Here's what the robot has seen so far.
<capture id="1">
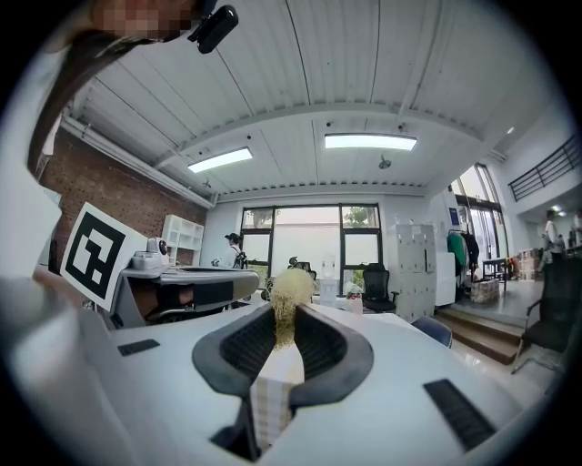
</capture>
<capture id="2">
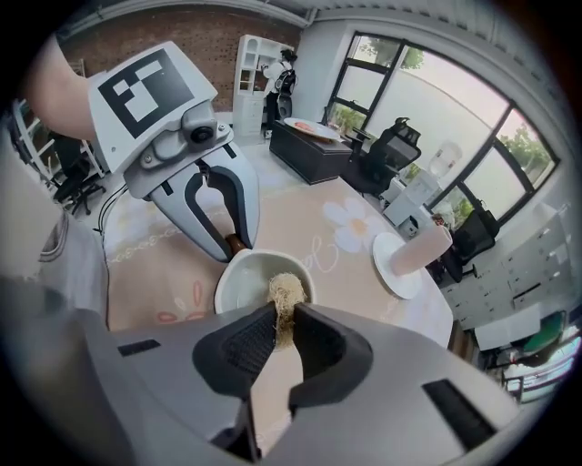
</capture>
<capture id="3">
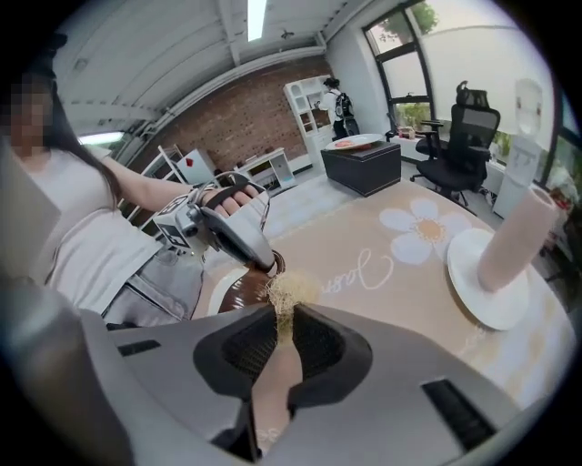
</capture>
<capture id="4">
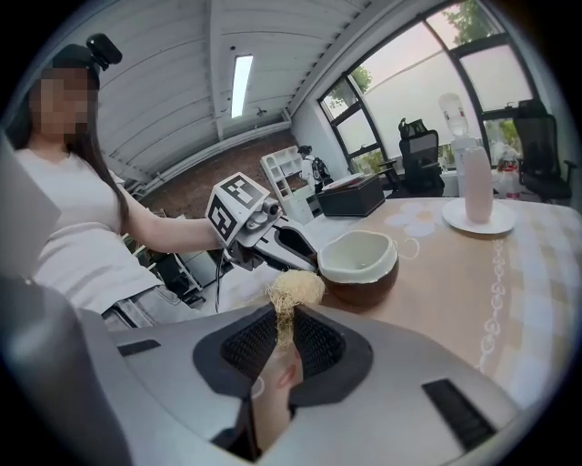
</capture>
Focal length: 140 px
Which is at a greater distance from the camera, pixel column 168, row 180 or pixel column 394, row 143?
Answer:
In terms of distance to the camera, between pixel column 168, row 180 and pixel column 394, row 143 the larger belongs to pixel column 168, row 180.
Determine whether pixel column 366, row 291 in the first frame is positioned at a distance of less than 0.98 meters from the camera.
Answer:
No
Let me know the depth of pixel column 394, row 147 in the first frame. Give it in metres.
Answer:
Seen from the camera, pixel column 394, row 147 in the first frame lies at a depth of 1.26 meters.
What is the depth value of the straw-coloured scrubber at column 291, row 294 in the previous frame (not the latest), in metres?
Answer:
The straw-coloured scrubber at column 291, row 294 in the previous frame (not the latest) lies at roughly 0.10 meters from the camera.
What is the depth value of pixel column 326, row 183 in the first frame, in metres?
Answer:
Seen from the camera, pixel column 326, row 183 in the first frame lies at a depth of 2.89 meters.
